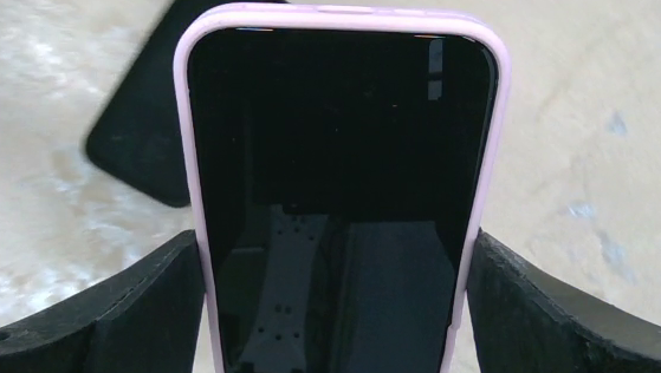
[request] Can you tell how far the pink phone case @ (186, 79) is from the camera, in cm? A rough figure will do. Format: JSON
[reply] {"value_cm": 11}
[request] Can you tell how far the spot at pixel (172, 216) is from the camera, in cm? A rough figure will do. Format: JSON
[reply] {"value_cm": 32}
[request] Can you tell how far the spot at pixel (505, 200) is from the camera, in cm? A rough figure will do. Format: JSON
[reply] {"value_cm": 35}
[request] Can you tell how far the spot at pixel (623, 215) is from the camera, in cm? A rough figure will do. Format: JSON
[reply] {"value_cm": 36}
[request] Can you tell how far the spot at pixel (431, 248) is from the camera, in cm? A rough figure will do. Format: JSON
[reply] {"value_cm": 14}
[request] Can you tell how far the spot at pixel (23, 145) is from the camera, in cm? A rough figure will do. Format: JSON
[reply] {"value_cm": 31}
